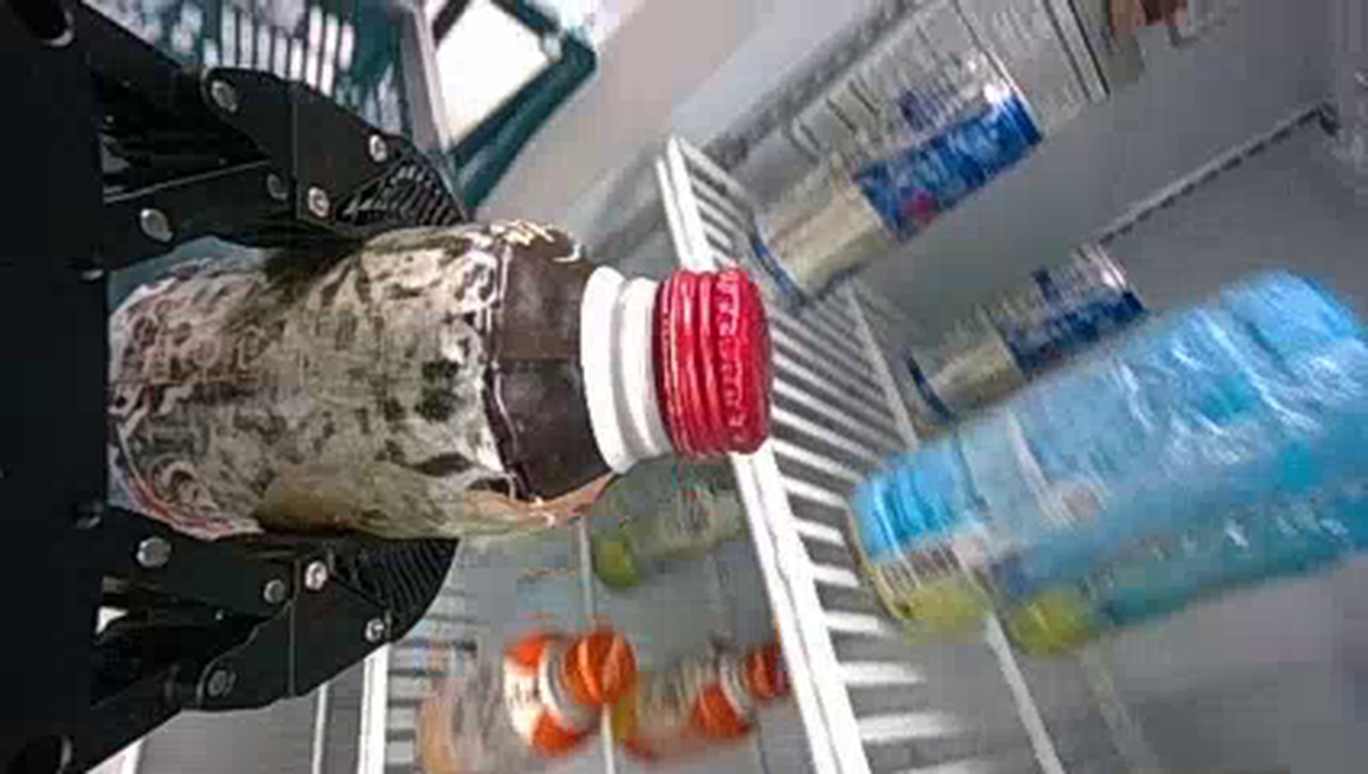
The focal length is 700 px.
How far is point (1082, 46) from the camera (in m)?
0.38
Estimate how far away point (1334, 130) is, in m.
0.44
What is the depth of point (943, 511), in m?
0.24
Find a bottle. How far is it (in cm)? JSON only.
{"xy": [411, 388], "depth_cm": 12.6}
